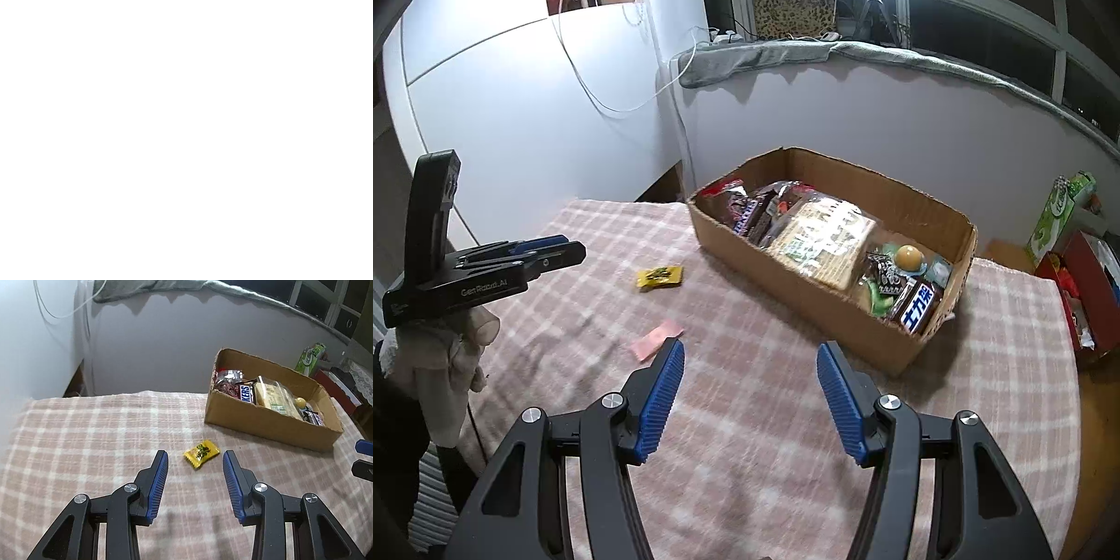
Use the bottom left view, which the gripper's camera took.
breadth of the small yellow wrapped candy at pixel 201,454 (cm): 2.6
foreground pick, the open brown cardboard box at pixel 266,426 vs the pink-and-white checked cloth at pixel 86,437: pink-and-white checked cloth
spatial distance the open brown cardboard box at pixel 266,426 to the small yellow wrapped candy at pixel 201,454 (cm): 10.8
